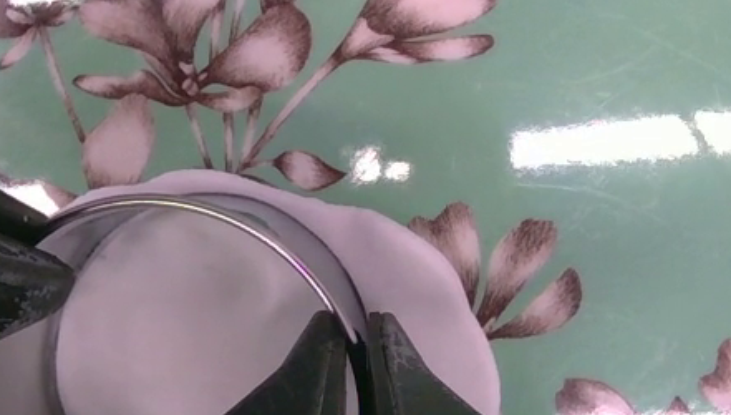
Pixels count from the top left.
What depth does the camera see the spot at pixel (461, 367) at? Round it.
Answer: I'd estimate 0.16 meters.
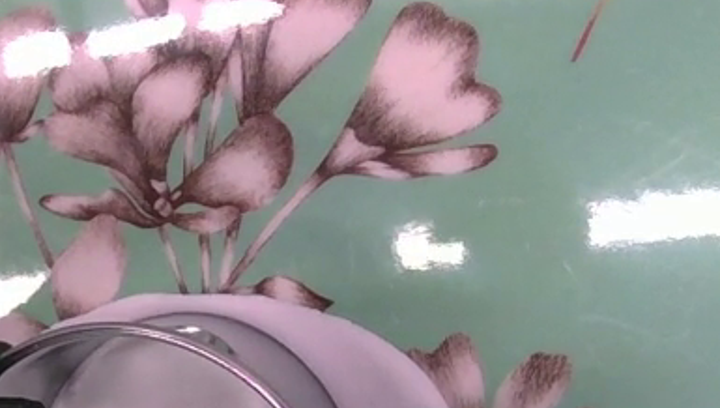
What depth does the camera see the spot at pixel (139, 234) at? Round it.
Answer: I'd estimate 0.17 meters.
